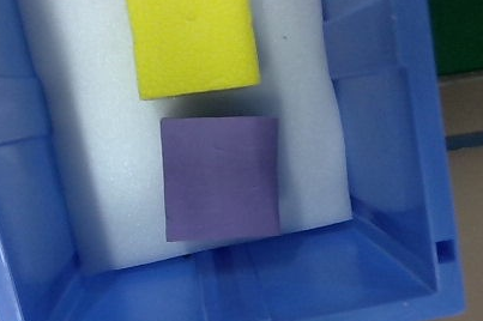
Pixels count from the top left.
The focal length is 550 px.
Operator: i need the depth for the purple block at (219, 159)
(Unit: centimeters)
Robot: 27.4 centimeters
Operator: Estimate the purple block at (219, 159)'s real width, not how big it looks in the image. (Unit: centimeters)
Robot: 5.5 centimeters
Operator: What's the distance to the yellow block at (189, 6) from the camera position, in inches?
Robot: 10.1 inches
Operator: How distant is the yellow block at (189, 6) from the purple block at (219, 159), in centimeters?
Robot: 7.3 centimeters
